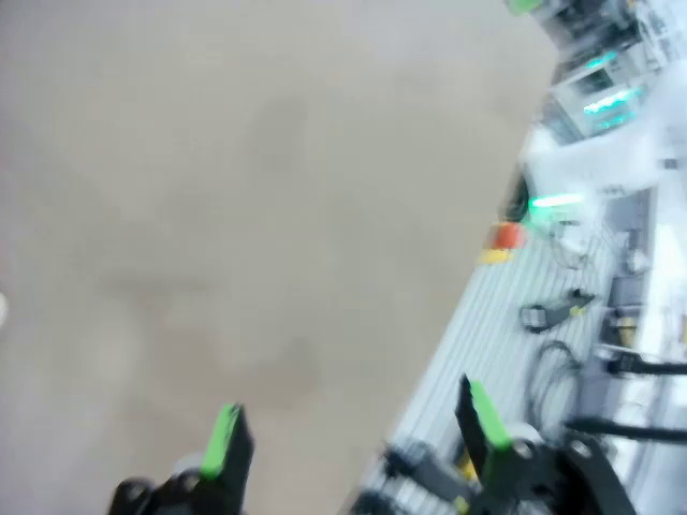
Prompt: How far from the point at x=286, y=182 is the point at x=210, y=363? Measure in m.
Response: About 0.160 m apart.

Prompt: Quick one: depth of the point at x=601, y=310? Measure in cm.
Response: 77.4 cm.

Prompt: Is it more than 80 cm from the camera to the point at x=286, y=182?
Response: No

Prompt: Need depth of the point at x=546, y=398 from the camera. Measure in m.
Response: The point at x=546, y=398 sits about 0.664 m away.

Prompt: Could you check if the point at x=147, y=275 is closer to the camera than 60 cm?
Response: Yes

